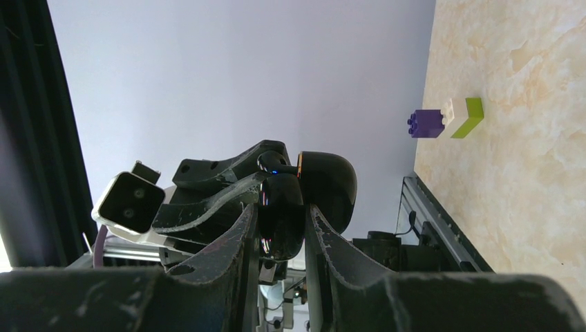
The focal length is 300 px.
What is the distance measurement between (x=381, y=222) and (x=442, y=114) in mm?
456

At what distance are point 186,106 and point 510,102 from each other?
0.695 metres

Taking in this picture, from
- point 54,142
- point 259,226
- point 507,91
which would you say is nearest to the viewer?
point 259,226

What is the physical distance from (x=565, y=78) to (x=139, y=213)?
38.2cm

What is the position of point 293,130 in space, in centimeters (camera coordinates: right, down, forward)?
(0.0, -9.6, 76.9)

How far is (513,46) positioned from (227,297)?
412 mm

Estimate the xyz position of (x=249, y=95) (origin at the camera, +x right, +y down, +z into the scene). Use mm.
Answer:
(-109, -182, 753)

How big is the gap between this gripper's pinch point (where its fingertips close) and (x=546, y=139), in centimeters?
28.0

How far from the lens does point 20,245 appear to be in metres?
2.064

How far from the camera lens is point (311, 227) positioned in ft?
0.364

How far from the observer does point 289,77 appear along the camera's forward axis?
729 millimetres

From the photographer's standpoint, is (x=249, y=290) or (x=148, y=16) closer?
(x=249, y=290)

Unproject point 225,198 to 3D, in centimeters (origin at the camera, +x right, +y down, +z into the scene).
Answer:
(-4.0, 1.8, 17.7)

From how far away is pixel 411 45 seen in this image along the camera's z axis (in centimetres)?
67.5

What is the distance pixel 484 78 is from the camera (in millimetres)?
396

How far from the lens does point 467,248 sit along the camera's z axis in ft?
1.402

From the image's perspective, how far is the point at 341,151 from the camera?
774 millimetres

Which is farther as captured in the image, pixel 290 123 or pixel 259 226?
pixel 290 123

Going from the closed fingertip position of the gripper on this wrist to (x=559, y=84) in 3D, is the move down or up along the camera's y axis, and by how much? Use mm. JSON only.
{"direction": "up", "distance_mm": 96}

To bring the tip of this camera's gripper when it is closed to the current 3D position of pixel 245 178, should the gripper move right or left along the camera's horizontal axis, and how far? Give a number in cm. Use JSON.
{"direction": "left", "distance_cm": 2.5}

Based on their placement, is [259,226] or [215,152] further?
[215,152]

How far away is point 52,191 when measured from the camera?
75.56 inches

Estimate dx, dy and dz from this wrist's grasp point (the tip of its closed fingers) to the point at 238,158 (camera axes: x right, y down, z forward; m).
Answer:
(-0.032, -0.027, 0.047)

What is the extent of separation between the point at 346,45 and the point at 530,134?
0.477 m

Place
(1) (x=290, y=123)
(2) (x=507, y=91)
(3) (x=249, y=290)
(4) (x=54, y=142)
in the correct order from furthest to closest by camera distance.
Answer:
(4) (x=54, y=142), (1) (x=290, y=123), (2) (x=507, y=91), (3) (x=249, y=290)

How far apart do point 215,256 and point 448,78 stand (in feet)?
1.805

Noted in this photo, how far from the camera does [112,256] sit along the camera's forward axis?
3.136 ft
